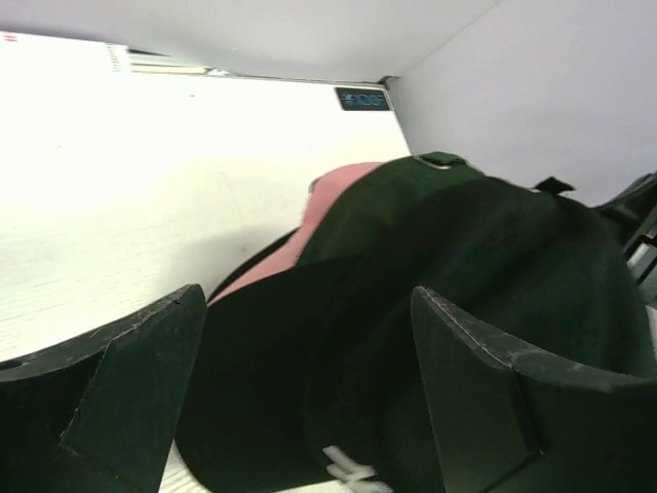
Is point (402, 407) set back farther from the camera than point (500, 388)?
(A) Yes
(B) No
(A)
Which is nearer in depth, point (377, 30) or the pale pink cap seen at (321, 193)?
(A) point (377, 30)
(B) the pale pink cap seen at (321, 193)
(B)
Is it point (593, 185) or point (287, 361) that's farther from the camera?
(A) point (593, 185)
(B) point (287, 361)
(A)
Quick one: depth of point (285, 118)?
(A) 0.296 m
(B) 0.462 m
(B)
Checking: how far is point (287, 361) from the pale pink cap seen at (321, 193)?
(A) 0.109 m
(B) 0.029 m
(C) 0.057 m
(A)
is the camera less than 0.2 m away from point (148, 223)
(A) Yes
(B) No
(B)
